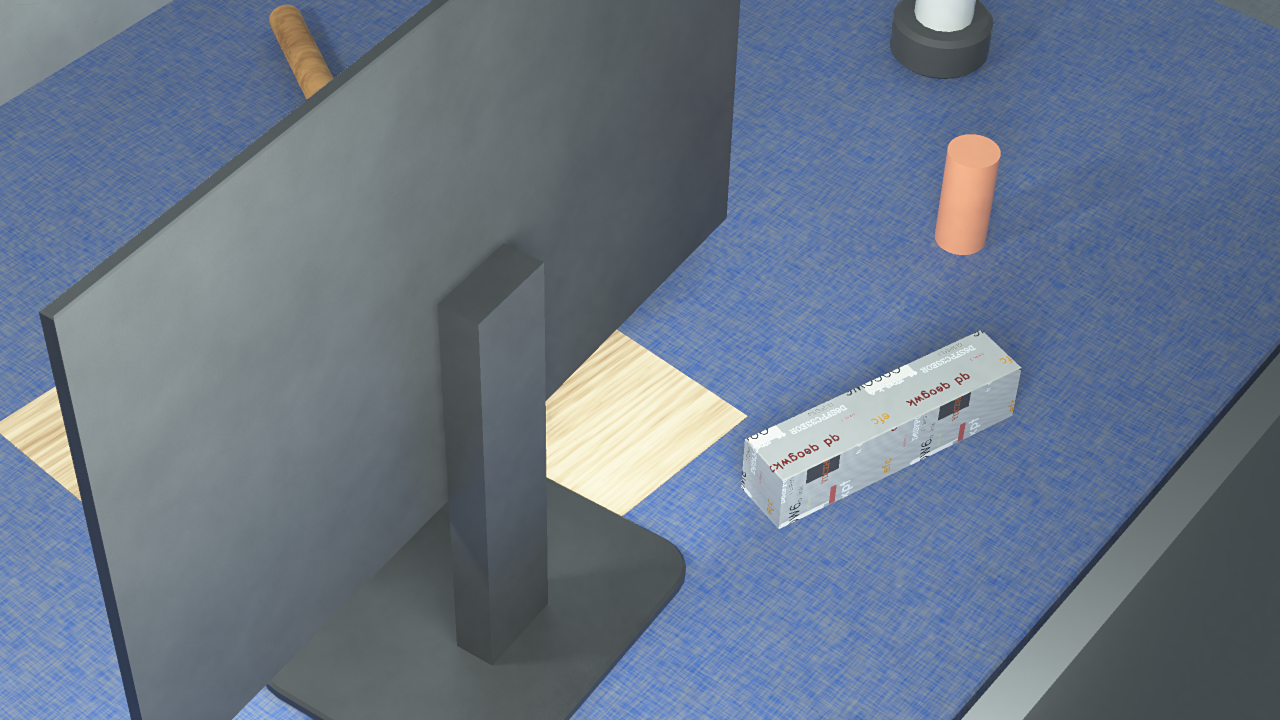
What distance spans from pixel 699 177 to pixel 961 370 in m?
0.224

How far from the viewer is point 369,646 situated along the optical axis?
4.310 ft

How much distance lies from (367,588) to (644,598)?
163 mm

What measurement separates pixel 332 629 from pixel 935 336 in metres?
0.456

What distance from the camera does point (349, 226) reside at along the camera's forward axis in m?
1.027

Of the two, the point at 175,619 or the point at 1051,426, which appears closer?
the point at 175,619

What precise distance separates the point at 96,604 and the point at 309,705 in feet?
0.511

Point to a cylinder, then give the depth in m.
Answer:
(967, 194), 1.540 m

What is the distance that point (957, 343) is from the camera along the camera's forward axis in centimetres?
145.1

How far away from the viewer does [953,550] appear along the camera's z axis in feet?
4.555

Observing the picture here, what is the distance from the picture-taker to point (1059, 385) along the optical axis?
1490 millimetres

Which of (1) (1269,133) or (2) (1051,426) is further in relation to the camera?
(1) (1269,133)

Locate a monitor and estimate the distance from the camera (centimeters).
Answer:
(396, 371), 112.1 centimeters

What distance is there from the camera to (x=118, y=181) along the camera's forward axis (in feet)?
5.297

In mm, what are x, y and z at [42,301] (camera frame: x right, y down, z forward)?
(-398, -39, 1526)

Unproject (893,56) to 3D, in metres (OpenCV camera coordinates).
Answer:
(0.192, -0.230, 1.736)

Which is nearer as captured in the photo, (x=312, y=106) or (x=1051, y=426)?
(x=312, y=106)

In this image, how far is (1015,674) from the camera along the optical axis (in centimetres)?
98.4

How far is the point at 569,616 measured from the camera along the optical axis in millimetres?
1332
